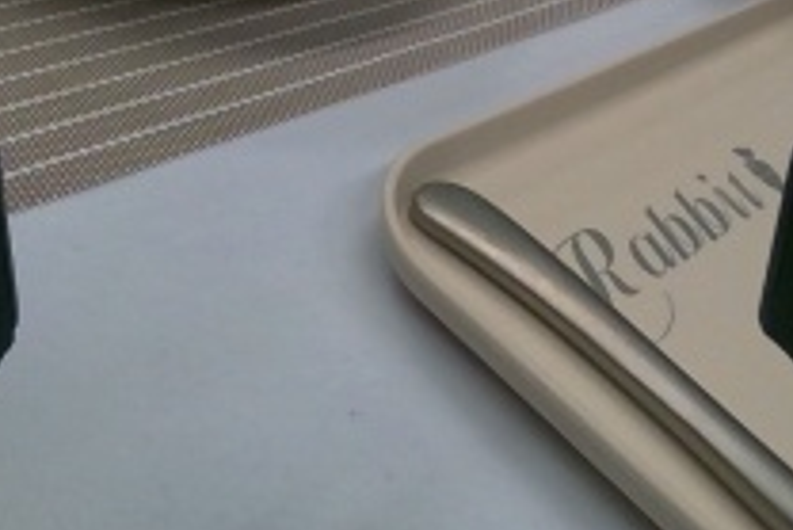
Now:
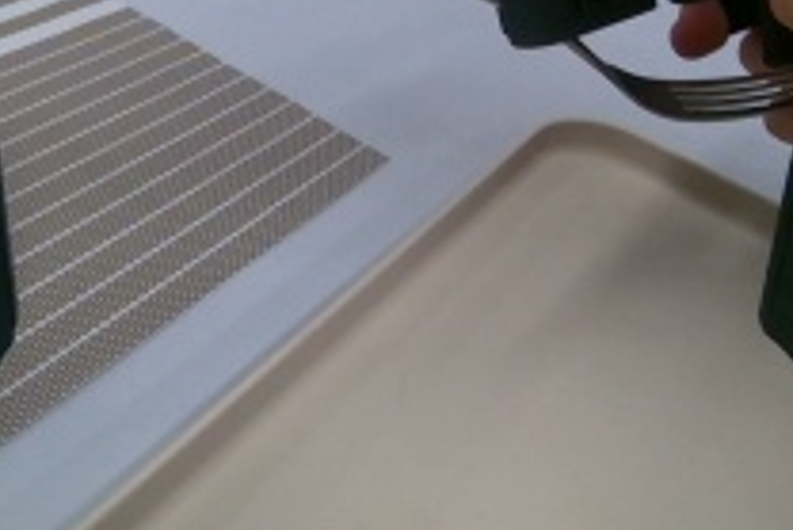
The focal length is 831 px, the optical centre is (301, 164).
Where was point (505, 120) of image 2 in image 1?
out of view
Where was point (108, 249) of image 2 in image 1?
out of view
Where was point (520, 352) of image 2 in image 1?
out of view
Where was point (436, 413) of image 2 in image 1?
out of view
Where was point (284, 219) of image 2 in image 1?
out of view
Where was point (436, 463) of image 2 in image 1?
out of view
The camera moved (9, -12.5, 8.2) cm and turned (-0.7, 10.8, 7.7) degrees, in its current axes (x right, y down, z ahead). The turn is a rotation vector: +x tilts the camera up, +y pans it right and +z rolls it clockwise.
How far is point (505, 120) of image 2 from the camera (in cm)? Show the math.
Same point in image 1: out of view, so can't triangulate
Depth ≈ 36.5 cm
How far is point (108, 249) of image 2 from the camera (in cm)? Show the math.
Same point in image 1: out of view, so can't triangulate
Depth ≈ 26.9 cm
